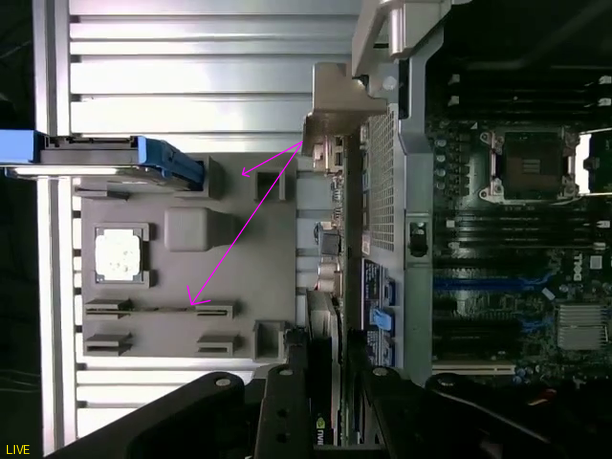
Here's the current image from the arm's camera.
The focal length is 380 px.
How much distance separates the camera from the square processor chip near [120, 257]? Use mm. 366
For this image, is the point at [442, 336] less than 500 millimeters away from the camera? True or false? true
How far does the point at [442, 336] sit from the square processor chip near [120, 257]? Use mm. 326
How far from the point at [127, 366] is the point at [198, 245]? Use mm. 232
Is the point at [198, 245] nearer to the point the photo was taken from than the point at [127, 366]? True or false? true
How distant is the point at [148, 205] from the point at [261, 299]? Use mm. 149
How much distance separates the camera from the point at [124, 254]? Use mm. 366
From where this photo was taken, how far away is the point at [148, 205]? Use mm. 380
